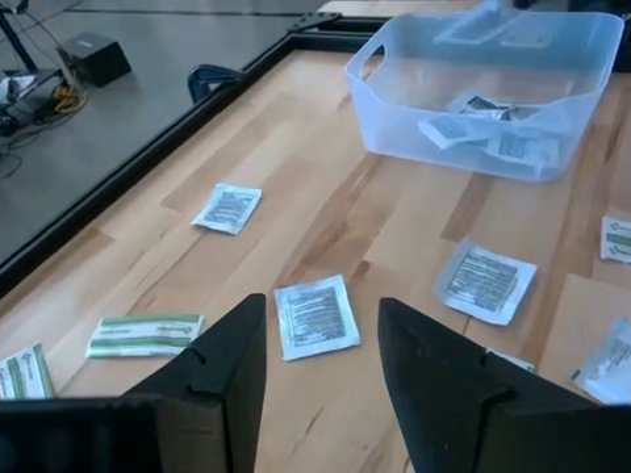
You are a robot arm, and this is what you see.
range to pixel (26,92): 2581 millimeters
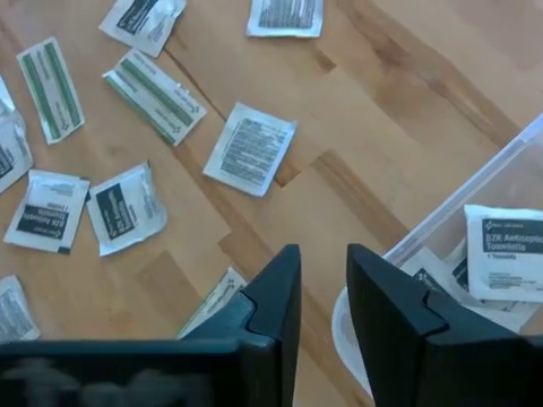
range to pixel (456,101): 239 millimeters
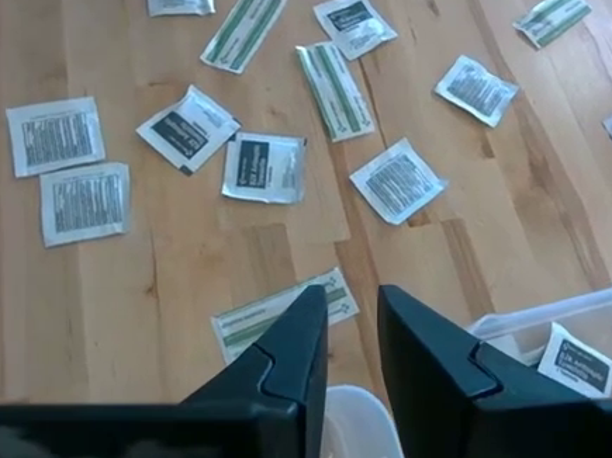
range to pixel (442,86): 371 millimeters
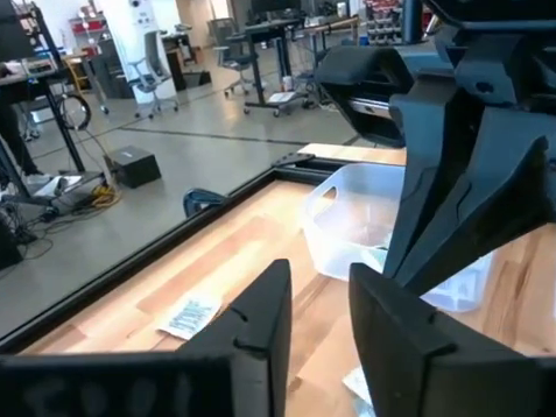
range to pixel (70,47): 4842 millimeters
